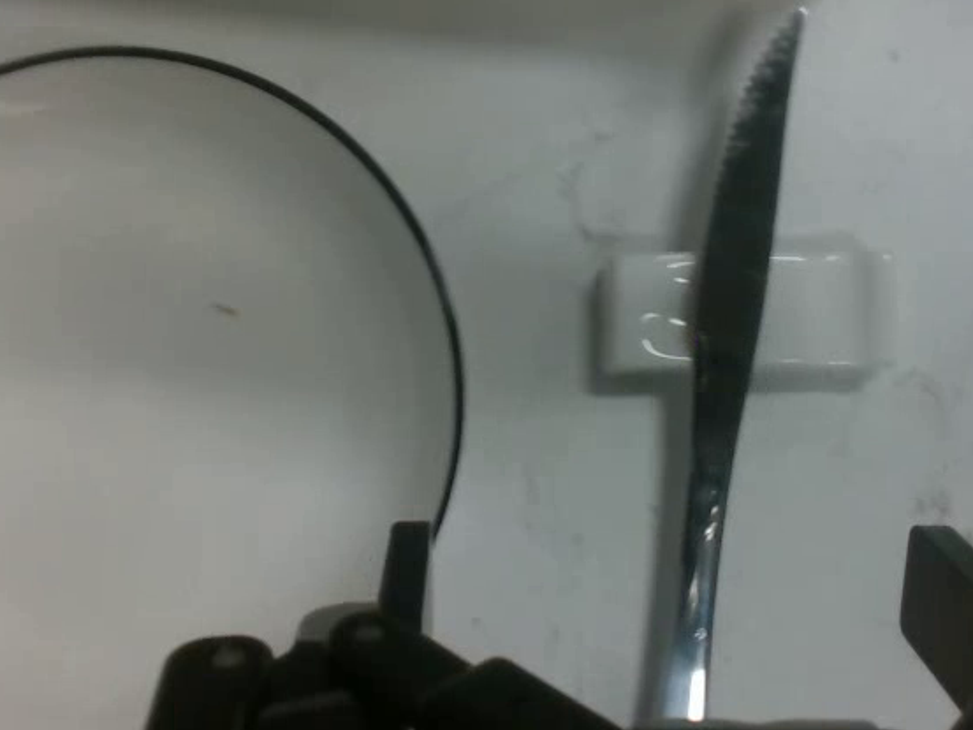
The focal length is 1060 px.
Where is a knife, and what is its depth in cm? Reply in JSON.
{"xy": [739, 233], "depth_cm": 27.1}
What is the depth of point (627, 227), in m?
0.29
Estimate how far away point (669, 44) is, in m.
0.29
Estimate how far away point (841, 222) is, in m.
0.29
